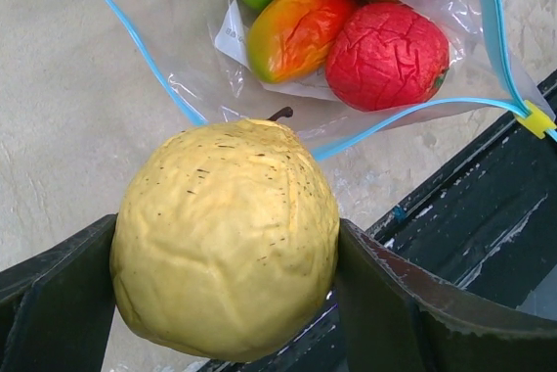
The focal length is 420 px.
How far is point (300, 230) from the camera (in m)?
0.114
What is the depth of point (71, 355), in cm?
10.0
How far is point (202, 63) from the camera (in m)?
0.279
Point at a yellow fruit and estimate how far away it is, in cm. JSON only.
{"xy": [222, 260], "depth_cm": 10.7}
